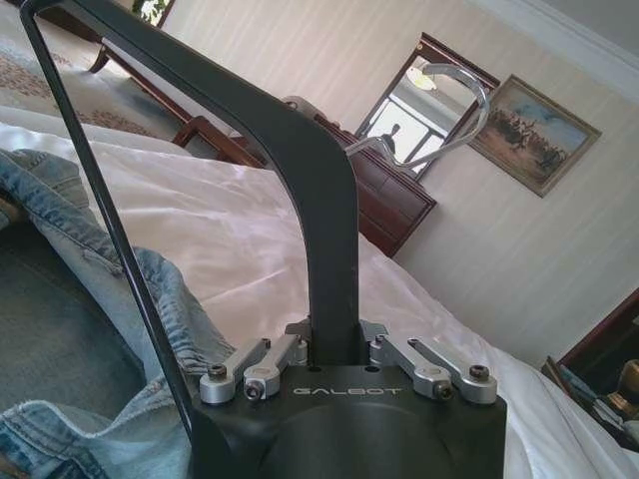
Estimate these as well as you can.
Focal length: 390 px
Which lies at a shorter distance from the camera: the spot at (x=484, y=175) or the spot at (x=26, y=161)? From the camera's viewpoint, the closer of the spot at (x=484, y=175) and the spot at (x=26, y=161) is the spot at (x=26, y=161).
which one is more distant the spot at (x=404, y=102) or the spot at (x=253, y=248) Seen from the camera, of the spot at (x=404, y=102) and the spot at (x=253, y=248) the further one is the spot at (x=404, y=102).
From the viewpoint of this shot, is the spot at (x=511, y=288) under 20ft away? Yes.
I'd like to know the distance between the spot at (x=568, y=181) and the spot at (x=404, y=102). The spot at (x=404, y=102) lies at a distance from the spot at (x=568, y=181) of about 4.7ft.
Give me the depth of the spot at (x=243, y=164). The spot at (x=243, y=164) appears at a camera distance of 5.5ft.
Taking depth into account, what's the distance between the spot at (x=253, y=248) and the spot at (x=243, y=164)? In the real scene, the spot at (x=253, y=248) and the spot at (x=243, y=164) are separated by 3.2ft, point to point.
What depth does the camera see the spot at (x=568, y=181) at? The distance between the lens and the spot at (x=568, y=181) is 10.0ft.
